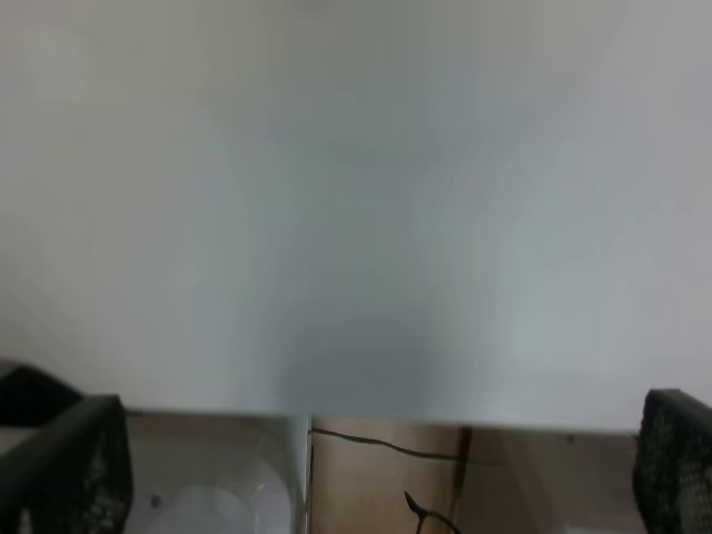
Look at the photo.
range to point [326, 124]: 10.9 in
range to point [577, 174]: 11.1 in
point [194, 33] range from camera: 10.5 in
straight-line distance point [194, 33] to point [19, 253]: 4.6 in
